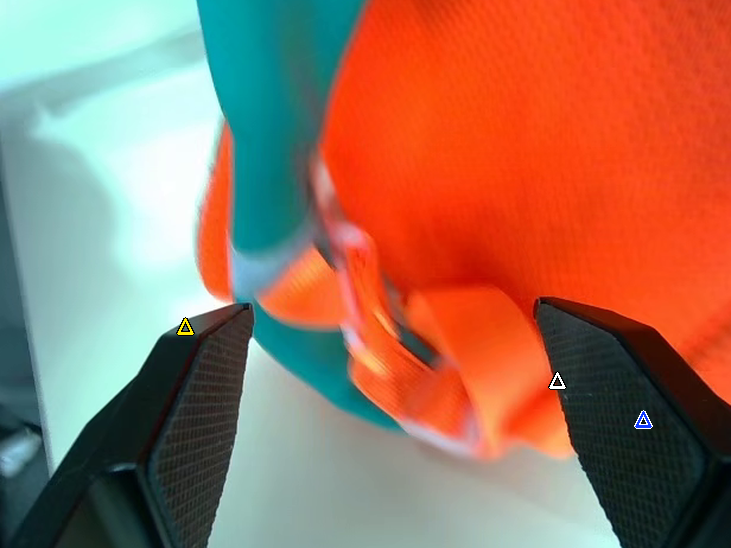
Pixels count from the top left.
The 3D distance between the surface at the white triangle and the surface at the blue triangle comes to 2.8 centimetres.
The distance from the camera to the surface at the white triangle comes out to 9.6 centimetres.
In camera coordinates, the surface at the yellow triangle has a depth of 8.3 centimetres.
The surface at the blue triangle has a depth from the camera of 6.7 centimetres.
